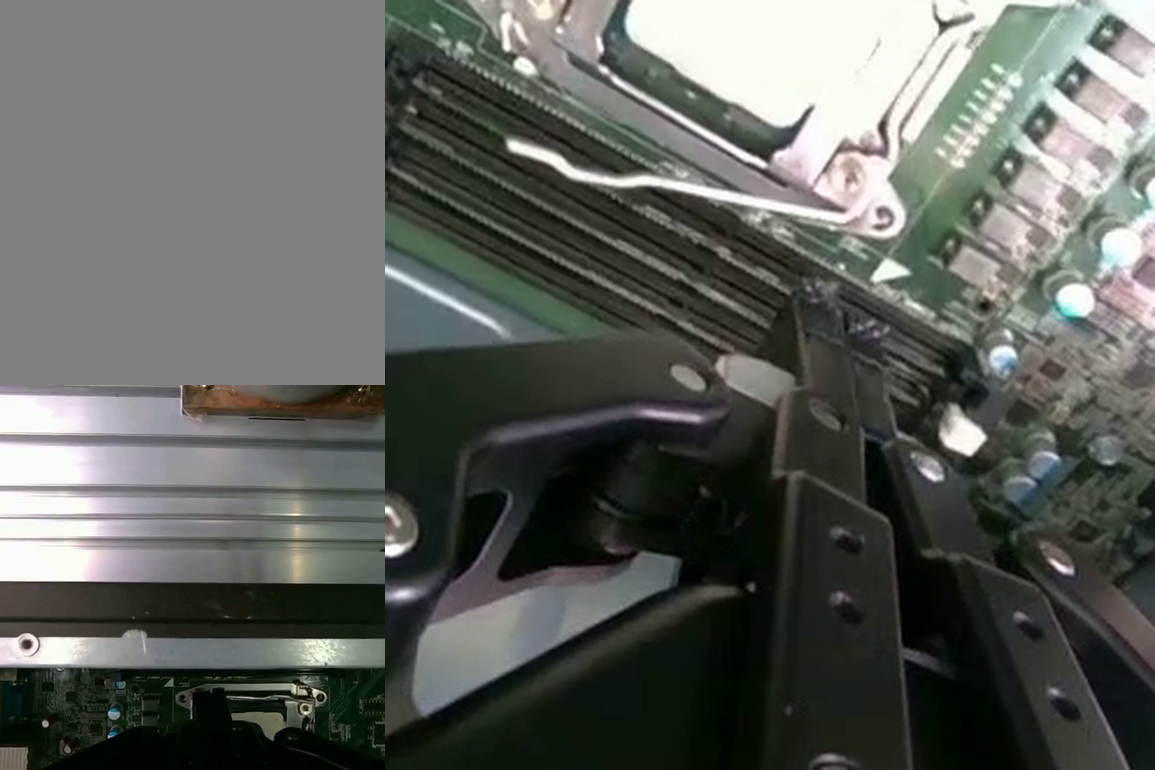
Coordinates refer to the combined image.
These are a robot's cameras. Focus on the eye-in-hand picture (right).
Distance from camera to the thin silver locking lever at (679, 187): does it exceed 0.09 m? yes
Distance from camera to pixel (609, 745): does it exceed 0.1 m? no
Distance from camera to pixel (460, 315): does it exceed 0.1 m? yes
